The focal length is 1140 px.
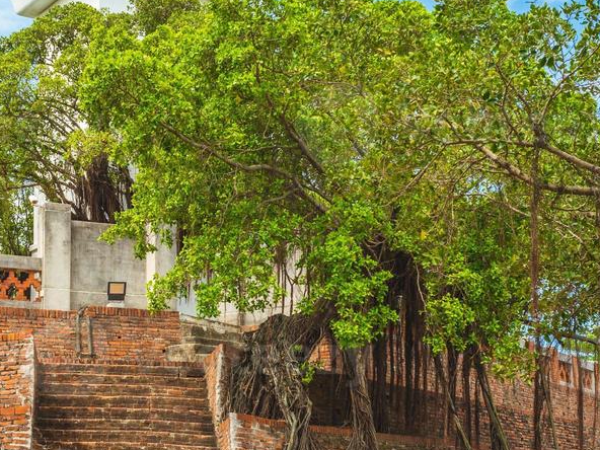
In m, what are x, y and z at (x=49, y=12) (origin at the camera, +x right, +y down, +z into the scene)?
(-5.30, -4.51, 23.56)

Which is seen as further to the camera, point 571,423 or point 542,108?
point 571,423

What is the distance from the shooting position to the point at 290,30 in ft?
45.4

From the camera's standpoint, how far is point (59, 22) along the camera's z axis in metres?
23.0

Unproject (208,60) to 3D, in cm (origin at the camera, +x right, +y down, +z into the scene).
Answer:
(-115, -207, 1425)

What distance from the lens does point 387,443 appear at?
51.2 feet

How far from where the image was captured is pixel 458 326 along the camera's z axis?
45.5 ft

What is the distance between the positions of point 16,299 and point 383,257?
6169mm

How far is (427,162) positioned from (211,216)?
5804 mm

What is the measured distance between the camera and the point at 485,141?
27.7 ft

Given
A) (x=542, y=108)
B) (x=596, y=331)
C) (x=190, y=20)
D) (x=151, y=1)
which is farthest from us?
(x=151, y=1)

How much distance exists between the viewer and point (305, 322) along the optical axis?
585 inches

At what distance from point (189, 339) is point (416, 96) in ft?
28.5

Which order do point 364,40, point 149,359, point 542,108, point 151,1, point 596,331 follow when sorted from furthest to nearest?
point 151,1 → point 149,359 → point 364,40 → point 596,331 → point 542,108

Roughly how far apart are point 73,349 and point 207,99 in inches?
190

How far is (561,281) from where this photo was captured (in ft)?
35.2

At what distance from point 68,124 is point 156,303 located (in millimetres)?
8822

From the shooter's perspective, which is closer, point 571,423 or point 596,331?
point 596,331

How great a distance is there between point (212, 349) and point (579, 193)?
31.6ft

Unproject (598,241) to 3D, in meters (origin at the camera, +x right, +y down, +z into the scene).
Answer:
(2.17, 0.11, 8.81)

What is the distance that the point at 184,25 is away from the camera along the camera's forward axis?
18.6 metres

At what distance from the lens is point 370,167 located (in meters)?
10.7

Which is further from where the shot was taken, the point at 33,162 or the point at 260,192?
the point at 33,162
